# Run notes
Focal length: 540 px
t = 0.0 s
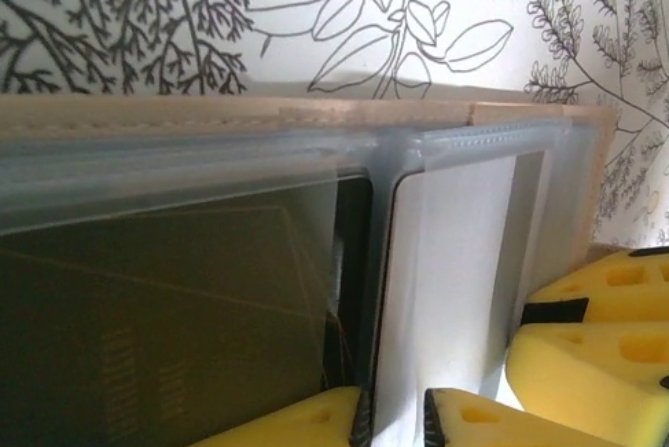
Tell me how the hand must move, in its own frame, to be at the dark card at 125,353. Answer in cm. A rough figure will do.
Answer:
I'd say 3 cm to the left, 3 cm up and 2 cm back.
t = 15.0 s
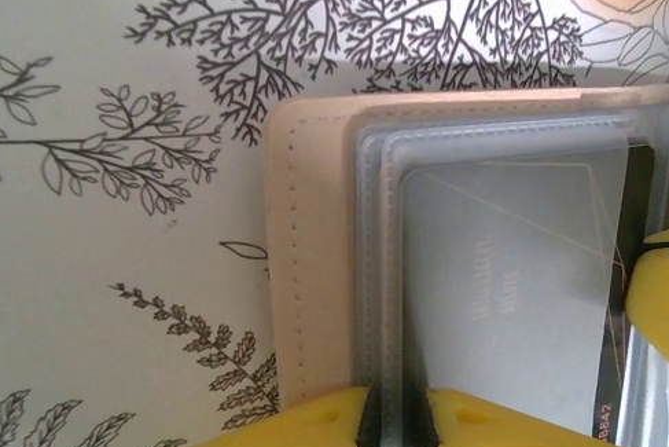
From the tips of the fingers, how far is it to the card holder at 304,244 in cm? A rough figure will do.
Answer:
4 cm, roughly.
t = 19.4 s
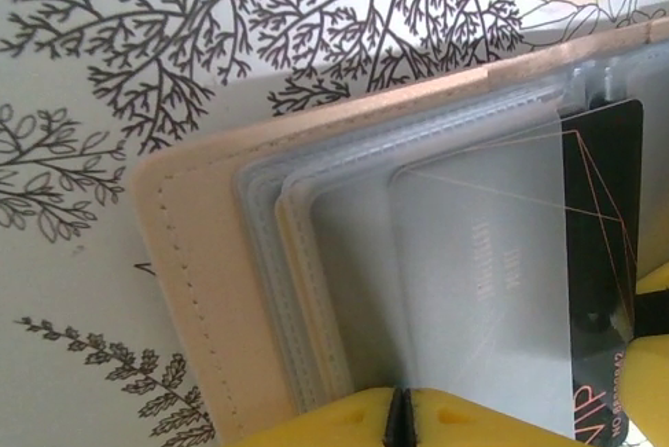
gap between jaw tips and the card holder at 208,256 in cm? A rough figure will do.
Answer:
The gap is 4 cm.
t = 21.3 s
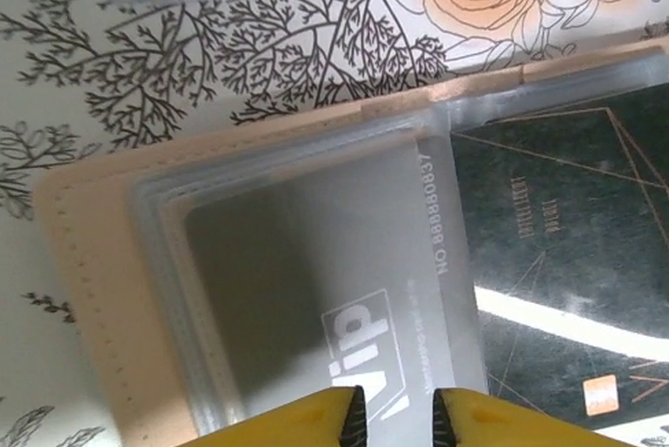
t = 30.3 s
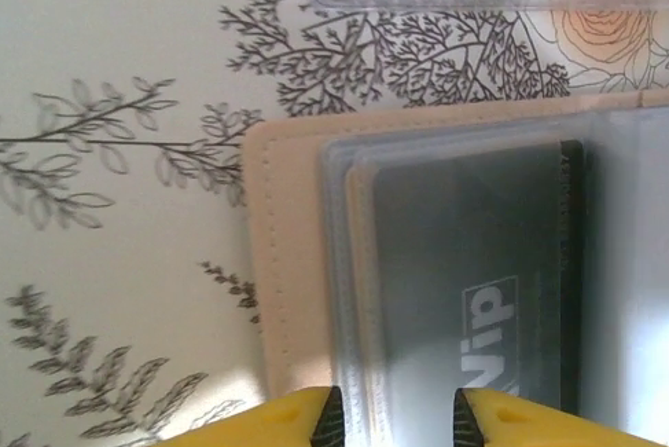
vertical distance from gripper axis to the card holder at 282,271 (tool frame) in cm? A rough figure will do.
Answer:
You need 2 cm up.
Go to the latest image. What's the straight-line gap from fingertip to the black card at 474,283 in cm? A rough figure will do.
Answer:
Close to 3 cm.
